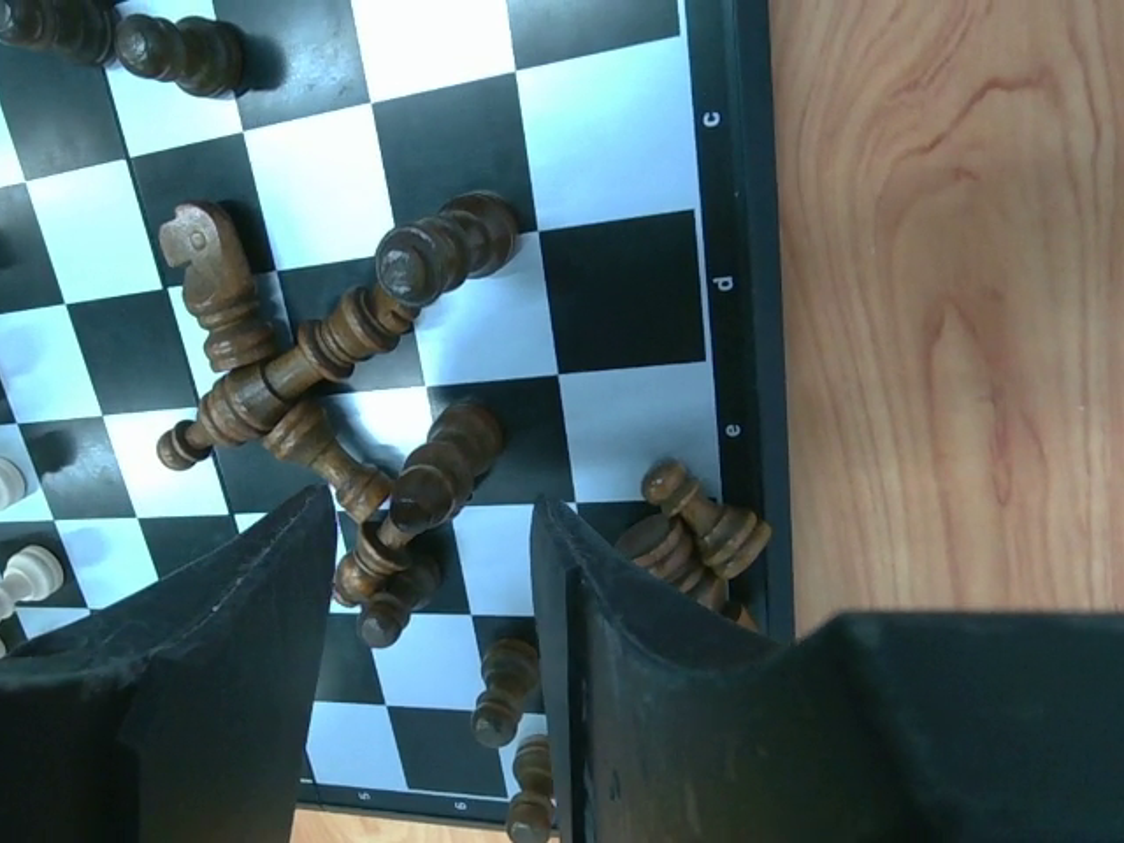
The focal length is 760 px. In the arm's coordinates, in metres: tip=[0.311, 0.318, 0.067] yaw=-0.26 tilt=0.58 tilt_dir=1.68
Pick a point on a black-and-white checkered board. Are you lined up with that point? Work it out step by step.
Black-and-white checkered board: pixel (422, 100)
Where the gripper would land: (429, 508)
Offset right in the image ≈ -0.009 m
Offset up in the image ≈ 0.077 m
Image right, in the arm's axes = (cos(yaw), sin(yaw)) = (cos(-0.26), sin(-0.26)) = (0.966, -0.257)
Image up, in the arm's axes = (-sin(yaw), cos(yaw)) = (0.257, 0.966)
Move = offset right × image right + offset up × image up = -0.009 × (0.966, -0.257) + 0.077 × (0.257, 0.966) = (0.011, 0.077) m
Goal = tip + move = (0.311, 0.318) + (0.011, 0.077) = (0.322, 0.395) m
Length of the move = √(0.011² + 0.077²) = 0.078 m
Lined up (within 0.02 m)? 0.078 ≥ 0.02, so no
